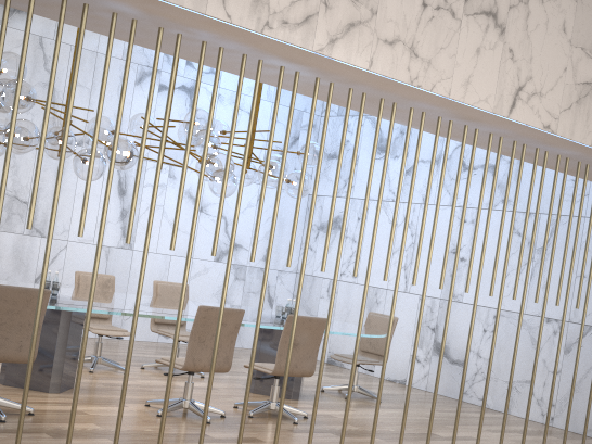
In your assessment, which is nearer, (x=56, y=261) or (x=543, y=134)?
(x=543, y=134)

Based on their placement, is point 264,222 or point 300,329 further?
point 264,222

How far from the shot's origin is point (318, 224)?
14941 mm

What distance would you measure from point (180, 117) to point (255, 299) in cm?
303

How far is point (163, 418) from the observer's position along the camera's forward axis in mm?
4515

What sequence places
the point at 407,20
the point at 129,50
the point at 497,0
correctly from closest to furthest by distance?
the point at 129,50 < the point at 407,20 < the point at 497,0

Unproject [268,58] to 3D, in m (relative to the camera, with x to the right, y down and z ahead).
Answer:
(-0.14, -0.83, 4.92)

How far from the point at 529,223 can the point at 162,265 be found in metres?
5.08

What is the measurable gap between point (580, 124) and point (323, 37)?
218 centimetres

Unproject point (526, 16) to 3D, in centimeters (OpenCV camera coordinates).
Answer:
(133, -118, 560)

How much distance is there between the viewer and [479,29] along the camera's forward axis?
535cm

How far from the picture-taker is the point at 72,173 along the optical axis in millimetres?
12554

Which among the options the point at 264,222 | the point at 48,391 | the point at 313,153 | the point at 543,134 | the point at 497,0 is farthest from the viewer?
the point at 264,222

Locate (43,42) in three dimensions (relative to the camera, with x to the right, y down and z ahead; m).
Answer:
(-3.18, -2.26, 12.19)

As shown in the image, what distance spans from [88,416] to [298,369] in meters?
2.10

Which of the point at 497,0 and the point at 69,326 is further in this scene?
the point at 69,326

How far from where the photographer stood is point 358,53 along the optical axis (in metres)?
4.77

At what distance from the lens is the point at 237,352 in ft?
45.8

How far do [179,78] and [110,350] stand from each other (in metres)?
3.99

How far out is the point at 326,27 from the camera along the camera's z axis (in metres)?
4.63

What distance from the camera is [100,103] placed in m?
4.19

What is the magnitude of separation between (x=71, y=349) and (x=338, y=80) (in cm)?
445

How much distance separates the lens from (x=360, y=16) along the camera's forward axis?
477cm
